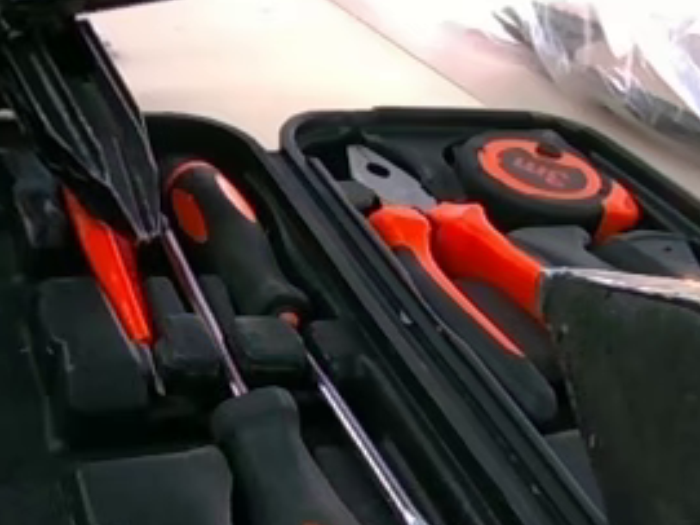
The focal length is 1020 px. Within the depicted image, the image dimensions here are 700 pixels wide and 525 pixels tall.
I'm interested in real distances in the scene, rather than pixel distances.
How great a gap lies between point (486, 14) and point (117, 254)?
395 millimetres

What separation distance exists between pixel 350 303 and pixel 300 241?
3.5 centimetres

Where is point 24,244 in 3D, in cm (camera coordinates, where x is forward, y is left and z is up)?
(28.9, 9.5, 0.6)

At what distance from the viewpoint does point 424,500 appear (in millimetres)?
247

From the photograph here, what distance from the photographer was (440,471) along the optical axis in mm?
246

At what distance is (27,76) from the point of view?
28.8 centimetres

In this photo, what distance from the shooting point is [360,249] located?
0.311 metres

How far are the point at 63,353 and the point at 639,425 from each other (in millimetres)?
188

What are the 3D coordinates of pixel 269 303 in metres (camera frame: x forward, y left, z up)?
(0.286, 0.023, -0.011)

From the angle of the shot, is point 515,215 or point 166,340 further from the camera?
point 515,215

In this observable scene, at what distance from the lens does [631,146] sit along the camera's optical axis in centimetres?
51.3

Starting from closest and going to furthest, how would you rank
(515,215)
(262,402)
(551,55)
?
(262,402)
(515,215)
(551,55)

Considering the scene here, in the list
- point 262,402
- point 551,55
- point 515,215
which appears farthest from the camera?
point 551,55

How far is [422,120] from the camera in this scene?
41.0 cm

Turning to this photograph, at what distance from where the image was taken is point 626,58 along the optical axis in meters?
0.512

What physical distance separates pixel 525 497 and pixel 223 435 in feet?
0.226

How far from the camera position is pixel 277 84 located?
489 mm

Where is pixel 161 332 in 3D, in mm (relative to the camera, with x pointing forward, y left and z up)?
(267, 50, -18)

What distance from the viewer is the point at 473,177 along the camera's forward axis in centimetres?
38.3

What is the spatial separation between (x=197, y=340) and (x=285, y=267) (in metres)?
0.054

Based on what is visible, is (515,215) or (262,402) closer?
(262,402)

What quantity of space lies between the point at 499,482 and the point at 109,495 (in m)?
0.086

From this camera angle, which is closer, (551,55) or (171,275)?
(171,275)
